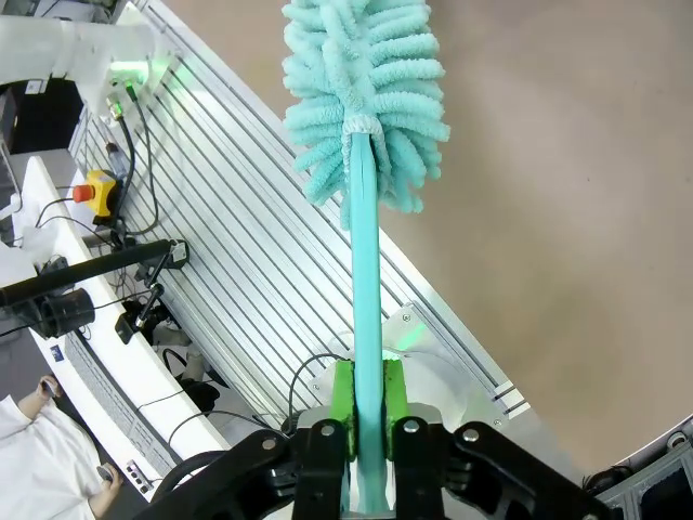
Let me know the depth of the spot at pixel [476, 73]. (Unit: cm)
Approximately 29.8 cm.

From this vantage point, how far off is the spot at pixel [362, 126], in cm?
The depth is 12.9 cm.

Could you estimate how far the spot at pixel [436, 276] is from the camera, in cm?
It's about 37.2 cm away.

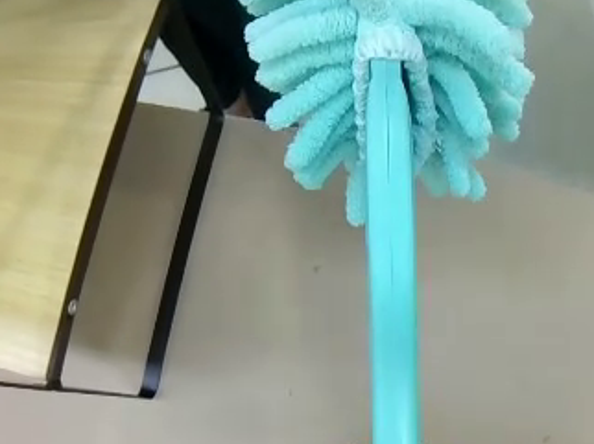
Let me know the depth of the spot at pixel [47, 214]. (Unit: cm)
Approximately 33.9 cm.

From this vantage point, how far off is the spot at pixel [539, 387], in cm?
The depth is 40.8 cm.

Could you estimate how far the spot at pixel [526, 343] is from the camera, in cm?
It's about 41.7 cm away.

